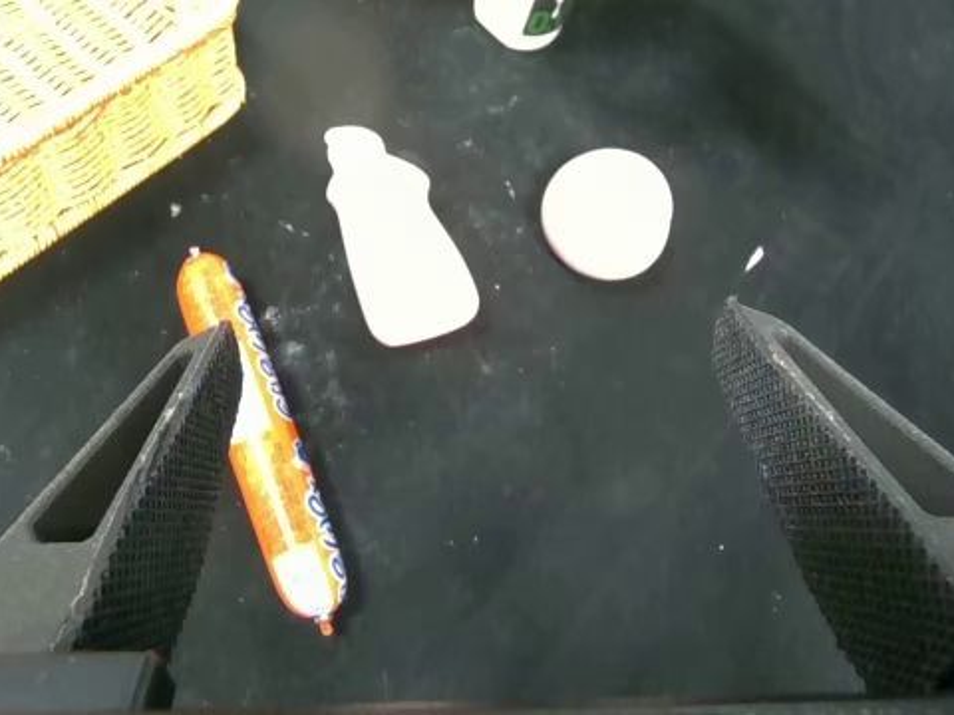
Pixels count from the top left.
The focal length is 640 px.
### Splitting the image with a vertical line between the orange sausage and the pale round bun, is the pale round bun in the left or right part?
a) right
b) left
a) right

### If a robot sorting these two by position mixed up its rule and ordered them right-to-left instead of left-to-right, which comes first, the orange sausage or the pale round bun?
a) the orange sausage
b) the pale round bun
b) the pale round bun

